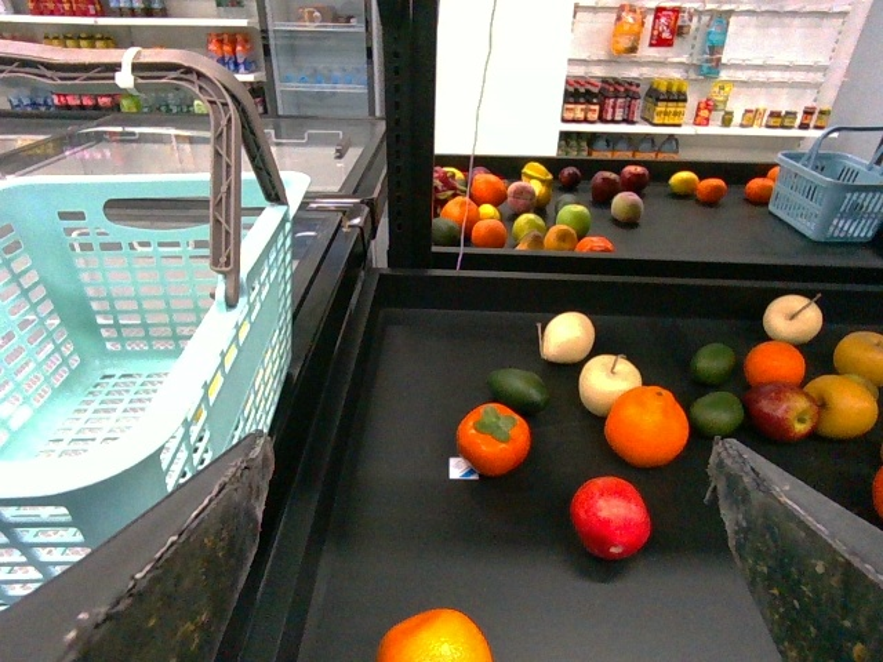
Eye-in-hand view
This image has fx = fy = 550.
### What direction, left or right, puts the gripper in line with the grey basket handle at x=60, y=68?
left

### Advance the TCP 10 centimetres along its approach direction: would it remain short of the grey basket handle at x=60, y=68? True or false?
True.

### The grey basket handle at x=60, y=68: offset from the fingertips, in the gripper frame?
Left: 20.9 centimetres, up: 4.8 centimetres and forward: 24.2 centimetres.

